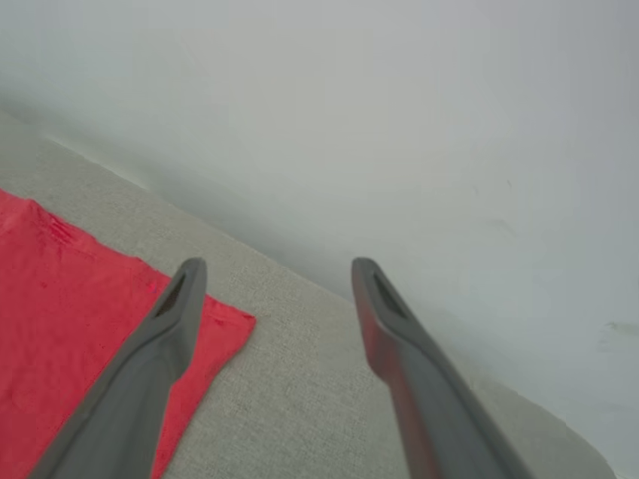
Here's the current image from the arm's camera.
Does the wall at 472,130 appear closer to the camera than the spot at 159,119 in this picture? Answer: yes
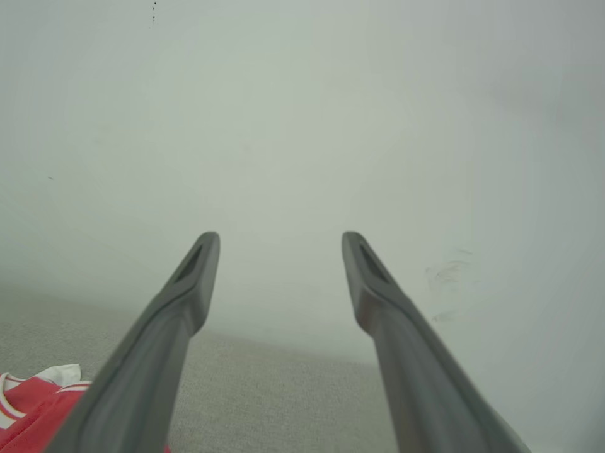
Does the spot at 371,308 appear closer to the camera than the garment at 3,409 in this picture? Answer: yes
